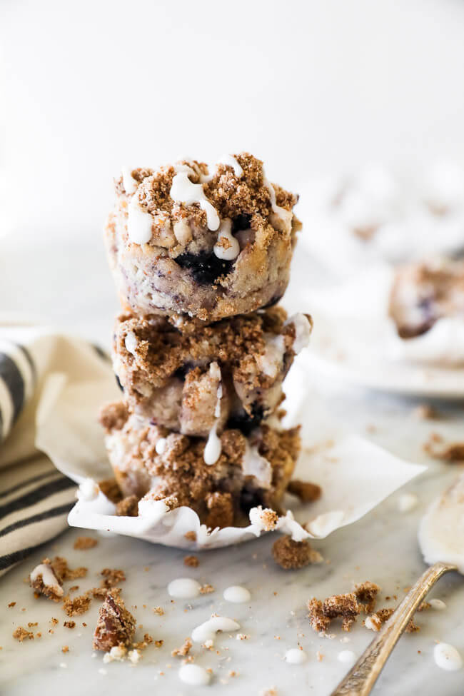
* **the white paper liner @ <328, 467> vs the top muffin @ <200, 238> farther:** The white paper liner.
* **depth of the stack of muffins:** 15.0 inches.
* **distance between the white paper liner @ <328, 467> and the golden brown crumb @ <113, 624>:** 5.1 inches.
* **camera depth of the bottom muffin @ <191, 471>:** 15.4 inches.
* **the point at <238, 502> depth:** 15.7 inches.
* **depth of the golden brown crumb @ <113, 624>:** 13.7 inches.
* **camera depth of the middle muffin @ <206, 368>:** 15.1 inches.
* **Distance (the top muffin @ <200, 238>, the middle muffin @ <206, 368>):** 2.0 inches.
